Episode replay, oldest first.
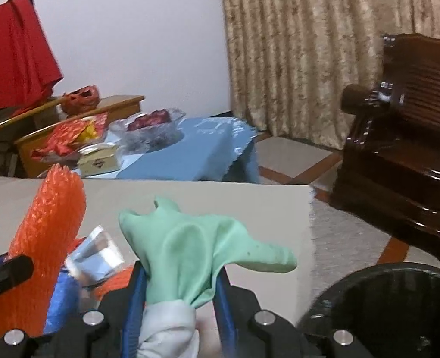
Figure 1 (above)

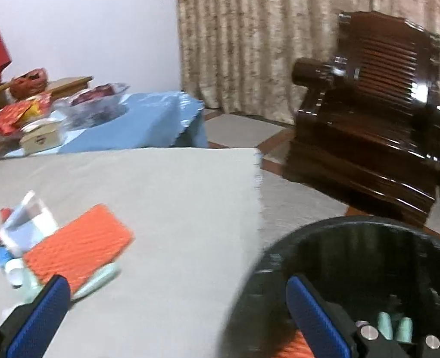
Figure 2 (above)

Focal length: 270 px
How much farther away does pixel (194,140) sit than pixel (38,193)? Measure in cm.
71.5
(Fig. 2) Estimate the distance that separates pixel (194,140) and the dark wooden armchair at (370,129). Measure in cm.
85.8
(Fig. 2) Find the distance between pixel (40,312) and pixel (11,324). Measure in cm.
1.2
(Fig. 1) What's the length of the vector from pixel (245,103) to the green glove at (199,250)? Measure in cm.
258.3
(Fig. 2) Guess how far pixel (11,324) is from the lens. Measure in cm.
5.4
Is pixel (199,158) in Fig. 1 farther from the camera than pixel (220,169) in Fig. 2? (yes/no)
yes
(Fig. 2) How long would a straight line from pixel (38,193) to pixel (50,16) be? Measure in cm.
172.4
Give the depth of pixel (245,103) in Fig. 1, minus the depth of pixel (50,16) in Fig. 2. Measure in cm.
122.8
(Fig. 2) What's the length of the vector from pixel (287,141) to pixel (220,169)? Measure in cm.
146.1
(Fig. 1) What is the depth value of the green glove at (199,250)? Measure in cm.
12.2
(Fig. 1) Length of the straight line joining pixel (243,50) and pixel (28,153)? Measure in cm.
205.2
